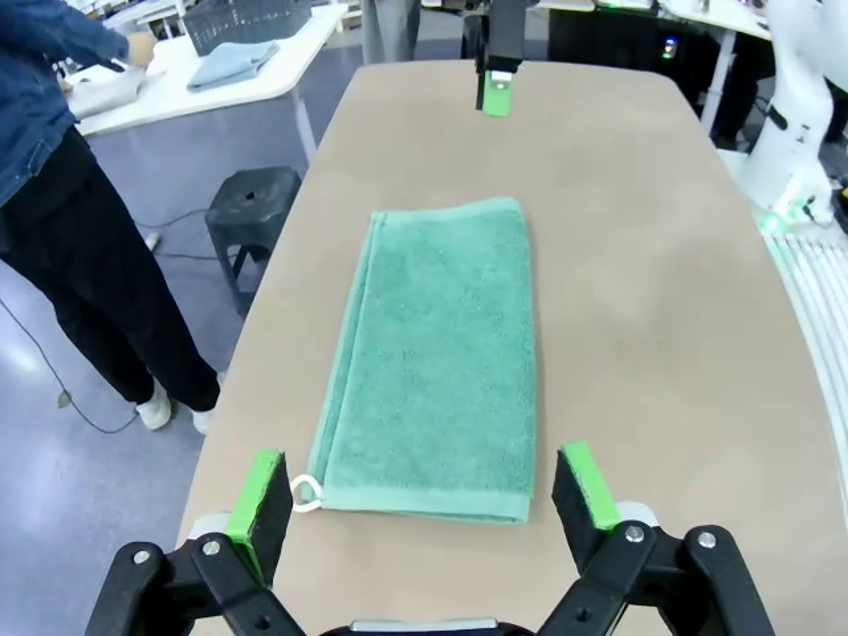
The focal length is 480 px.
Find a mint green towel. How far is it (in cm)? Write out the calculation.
Position in the image: (443, 351)
Endpoints: (335, 351), (536, 363)
Span in the image = √((536 - 335)² + (363 - 351)²) = 201 px
True span ≈ 18.3 cm
Distance = focal length · true span / span in the image = 480 · 18.3 / 201 = 43.7 cm
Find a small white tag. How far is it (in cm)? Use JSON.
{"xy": [305, 494], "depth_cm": 36.3}
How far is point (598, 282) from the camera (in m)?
0.467
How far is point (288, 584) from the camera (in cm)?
32.0
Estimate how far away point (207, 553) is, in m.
0.087
